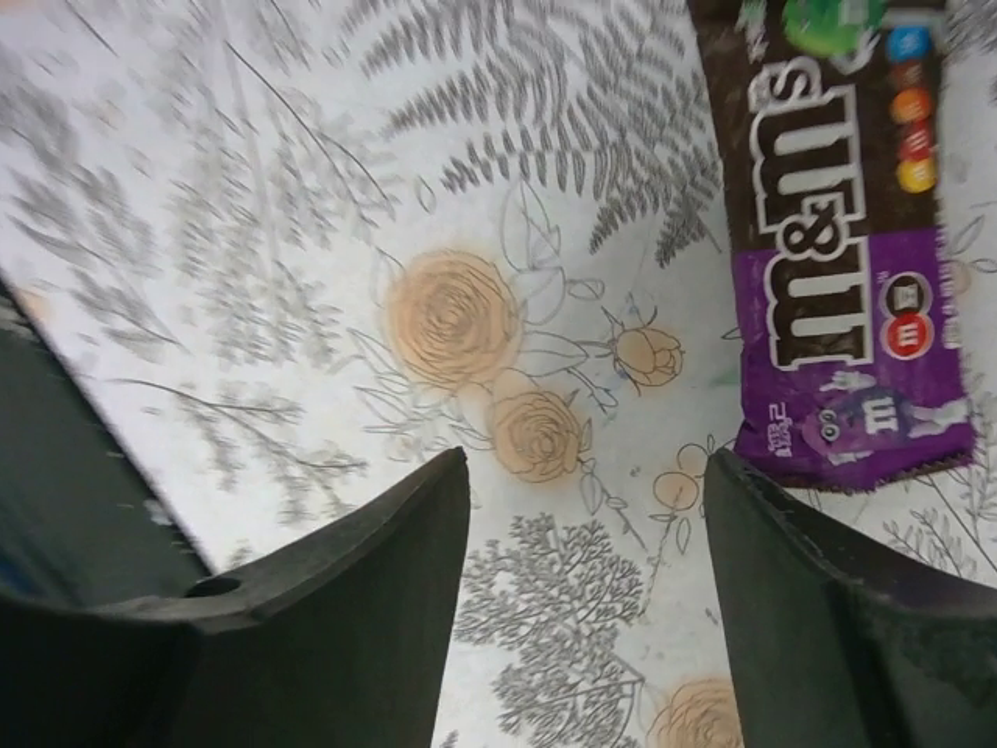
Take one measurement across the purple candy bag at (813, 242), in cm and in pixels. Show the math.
Physical size ≈ 4.7 cm
Edge pixels: (733, 248), (941, 233)
Apparent size = sqrt((941 - 733)^2 + (248 - 233)^2) = 209 px
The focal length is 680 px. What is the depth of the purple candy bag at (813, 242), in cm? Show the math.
Depth = focal length * physical size / apparent size = 680 * 4.7 / 209 = 15.3 cm
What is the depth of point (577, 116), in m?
0.181
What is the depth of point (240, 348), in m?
0.203
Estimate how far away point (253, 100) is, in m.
0.192
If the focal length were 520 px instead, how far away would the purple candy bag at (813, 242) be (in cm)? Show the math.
Depth = focal length * physical size / apparent size = 520 * 4.7 / 209 = 11.7 cm
